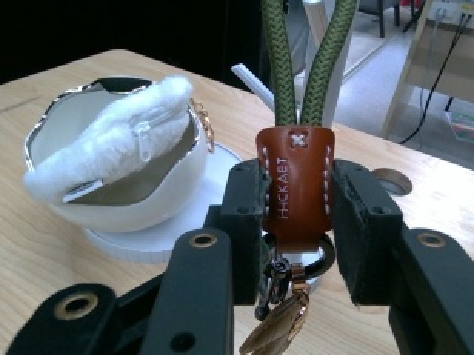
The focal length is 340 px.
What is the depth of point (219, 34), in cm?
138.9
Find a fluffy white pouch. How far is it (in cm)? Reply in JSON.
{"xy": [133, 132], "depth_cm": 20.7}
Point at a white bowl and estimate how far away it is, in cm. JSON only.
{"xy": [140, 200], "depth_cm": 23.5}
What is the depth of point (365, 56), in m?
2.547
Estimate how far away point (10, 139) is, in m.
0.394
